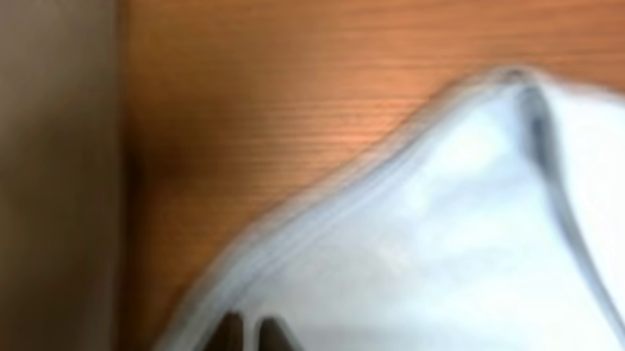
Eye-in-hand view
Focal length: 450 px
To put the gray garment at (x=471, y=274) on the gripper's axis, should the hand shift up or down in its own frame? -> Down.
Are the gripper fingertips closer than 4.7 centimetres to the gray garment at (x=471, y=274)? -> No.
